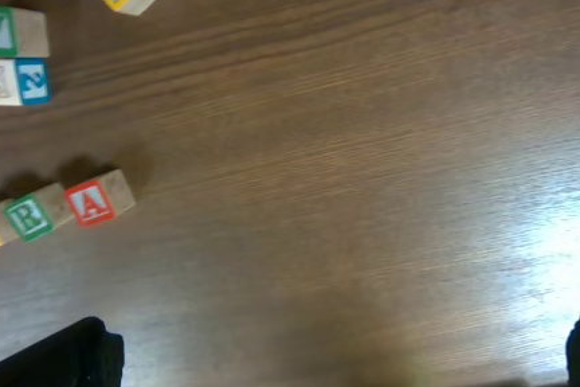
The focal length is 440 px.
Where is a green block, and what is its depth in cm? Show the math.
Position in the image: (28, 219)
Edge pixels: (18, 201), (39, 236)
Size in pixels = sqrt((39 - 18)^2 + (236 - 201)^2) = 41 px
True size ≈ 3.0 cm
Depth = focal length * true size / size in pixels = 440 * 3.0 / 41 = 32.2 cm
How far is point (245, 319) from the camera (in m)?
0.36
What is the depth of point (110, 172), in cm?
32.7
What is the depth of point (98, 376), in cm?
8.5
